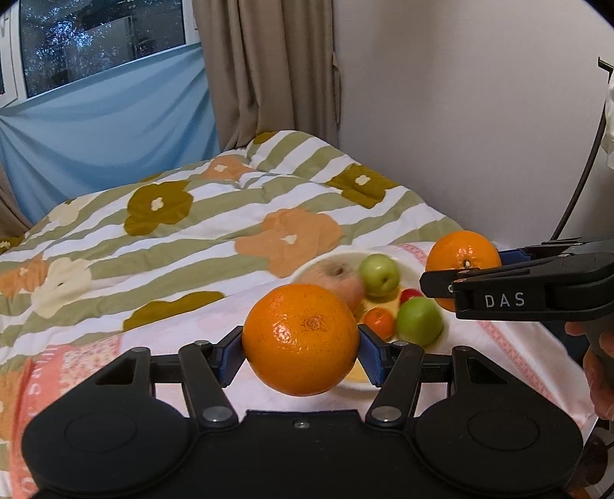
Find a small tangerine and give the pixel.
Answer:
[379, 323]

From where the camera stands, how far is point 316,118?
4.467ft

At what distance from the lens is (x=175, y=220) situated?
0.793 meters

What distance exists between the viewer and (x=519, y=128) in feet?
1.918

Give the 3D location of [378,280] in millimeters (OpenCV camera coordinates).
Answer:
(91, 16, 334)

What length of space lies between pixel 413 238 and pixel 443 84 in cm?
59.5

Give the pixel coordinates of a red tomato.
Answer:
[410, 296]

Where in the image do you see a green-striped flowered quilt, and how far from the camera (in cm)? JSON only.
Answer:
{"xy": [230, 215], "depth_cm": 79.6}

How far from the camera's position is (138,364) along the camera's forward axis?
0.270 ft

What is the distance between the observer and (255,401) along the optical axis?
27.0 cm

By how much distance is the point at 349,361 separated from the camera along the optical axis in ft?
0.410

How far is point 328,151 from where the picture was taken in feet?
3.456

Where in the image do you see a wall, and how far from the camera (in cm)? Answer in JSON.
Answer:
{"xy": [461, 115], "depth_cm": 75.7}

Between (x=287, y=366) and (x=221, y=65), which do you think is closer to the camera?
(x=287, y=366)

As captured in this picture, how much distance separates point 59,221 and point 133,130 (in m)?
0.558

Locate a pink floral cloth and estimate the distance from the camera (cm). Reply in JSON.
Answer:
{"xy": [510, 346], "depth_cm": 29.3}

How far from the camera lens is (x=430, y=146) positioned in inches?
37.07

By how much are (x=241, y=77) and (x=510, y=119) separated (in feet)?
3.252

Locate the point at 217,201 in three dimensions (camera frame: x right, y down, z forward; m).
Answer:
(-0.253, -0.193, 0.810)

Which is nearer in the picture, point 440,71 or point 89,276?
point 89,276

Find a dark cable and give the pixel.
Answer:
(584, 174)

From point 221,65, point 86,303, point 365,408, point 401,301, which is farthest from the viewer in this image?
point 221,65

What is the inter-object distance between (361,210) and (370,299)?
52.2 centimetres
